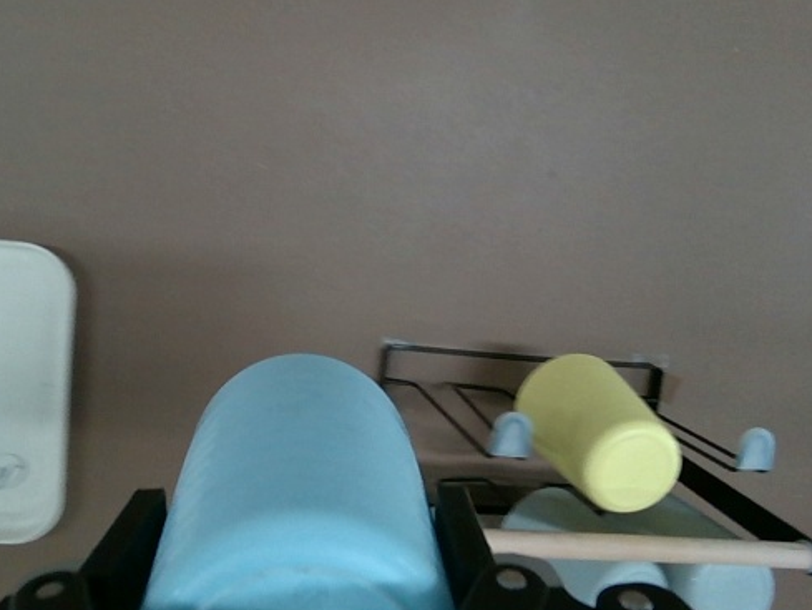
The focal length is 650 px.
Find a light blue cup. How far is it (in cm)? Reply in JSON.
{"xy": [298, 552], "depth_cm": 11.3}
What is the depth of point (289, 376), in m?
0.181
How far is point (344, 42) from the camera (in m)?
0.462
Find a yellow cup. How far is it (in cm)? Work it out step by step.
Pixel: (596, 429)
Endpoints: (536, 370), (662, 496)
Span in pixels = sqrt((662 - 536)^2 + (496 - 370)^2) = 178 px
Real span: about 10.2 cm
Depth = focal length * real span / span in pixels = 650 * 10.2 / 178 = 37.2 cm
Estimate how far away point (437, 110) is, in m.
0.477
